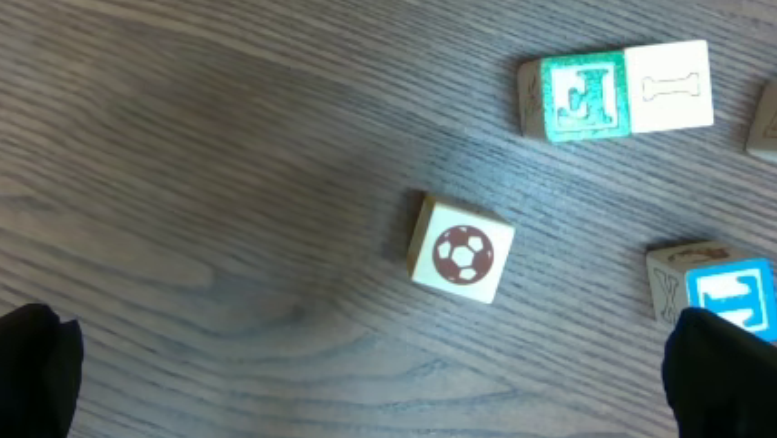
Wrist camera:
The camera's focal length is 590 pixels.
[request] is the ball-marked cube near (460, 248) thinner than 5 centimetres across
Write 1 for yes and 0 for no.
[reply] 1
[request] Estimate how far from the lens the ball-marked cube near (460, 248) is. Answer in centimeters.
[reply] 21.1
